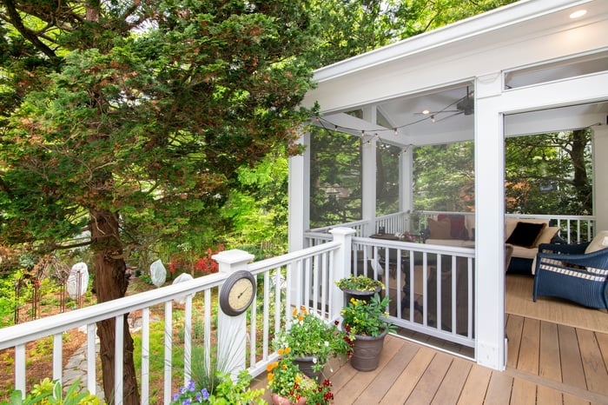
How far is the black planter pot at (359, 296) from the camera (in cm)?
274.2
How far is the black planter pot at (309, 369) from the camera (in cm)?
210.2
